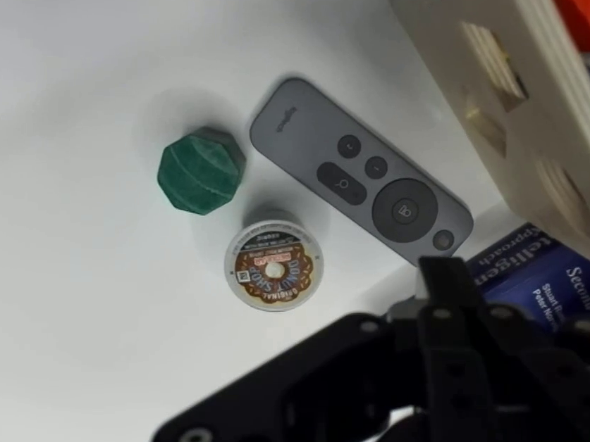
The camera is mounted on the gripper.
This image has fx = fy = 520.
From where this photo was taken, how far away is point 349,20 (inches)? about 10.9 in
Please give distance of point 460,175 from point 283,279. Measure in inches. about 4.9 in
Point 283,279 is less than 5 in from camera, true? no
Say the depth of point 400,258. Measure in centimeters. about 31.4 cm
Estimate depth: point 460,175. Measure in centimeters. about 30.0 cm
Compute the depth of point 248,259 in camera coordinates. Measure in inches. about 10.3 in
